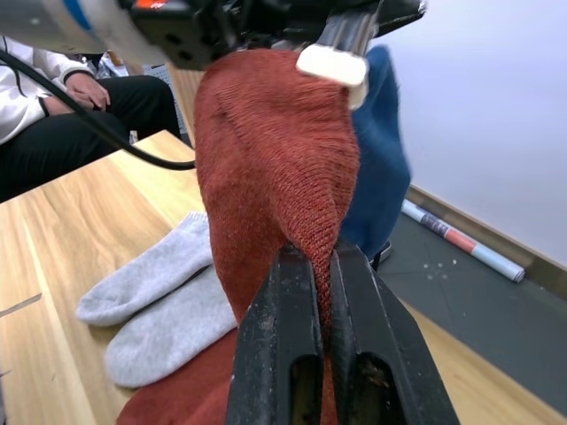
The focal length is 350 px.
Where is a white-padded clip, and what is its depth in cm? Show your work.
Location: (345, 68)
Edge pixels: (308, 47), (366, 90)
Span in pixels = √((366 - 308)² + (90 - 47)²) = 72 px
Physical span ≈ 2.4 cm
Distance = focal length · physical span / span in pixels = 350 · 2.4 / 72 = 11.7 cm
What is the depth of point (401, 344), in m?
0.061
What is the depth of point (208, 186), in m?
0.121
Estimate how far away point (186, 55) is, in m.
0.160
